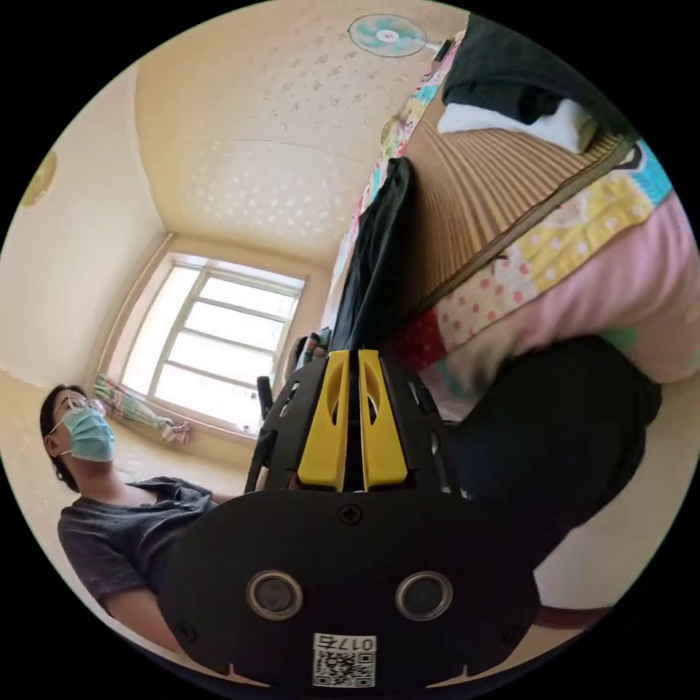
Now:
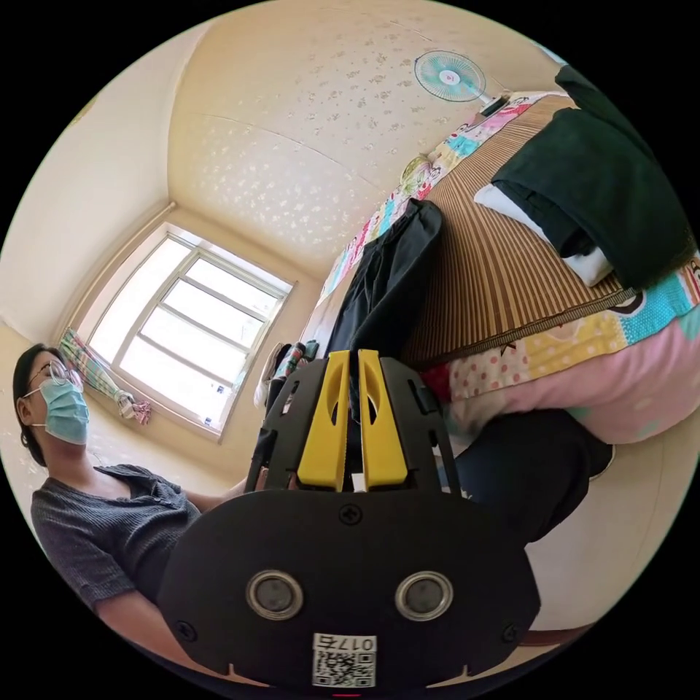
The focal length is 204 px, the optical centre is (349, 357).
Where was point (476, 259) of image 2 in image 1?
[449, 184]
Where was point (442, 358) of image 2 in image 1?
[426, 301]
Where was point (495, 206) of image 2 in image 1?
[459, 126]
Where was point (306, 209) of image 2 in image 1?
[298, 203]
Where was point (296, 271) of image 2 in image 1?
[305, 266]
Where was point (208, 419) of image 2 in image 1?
[246, 427]
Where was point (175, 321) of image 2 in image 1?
[199, 342]
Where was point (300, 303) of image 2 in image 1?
[314, 296]
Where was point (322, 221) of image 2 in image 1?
[316, 210]
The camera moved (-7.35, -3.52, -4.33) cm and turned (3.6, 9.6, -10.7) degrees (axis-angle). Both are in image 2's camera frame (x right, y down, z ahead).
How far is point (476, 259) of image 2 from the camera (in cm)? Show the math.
In image 1: (449, 184)
Lens distortion: too large to triangulate
Depth by eye ≈ 29.3 cm
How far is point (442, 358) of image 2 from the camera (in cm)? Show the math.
In image 1: (426, 301)
Lens distortion: small
Without the rotation = (426, 301) rotated by (-3.6, -9.6, 10.7) degrees = (396, 328)
Parallax in x = 396 - 442 = -46 px
Pixels from centre = 396 - 349 = 47 px
Depth = (focal length * move right - pixels from centre * move ahead) / parallax = (204 * (-7.35) - 47 * (-4.33)) / (-46) = (-1499.4 - (-203.51)) / (-46) = -1295.89 / (-46) = 28.2 cm
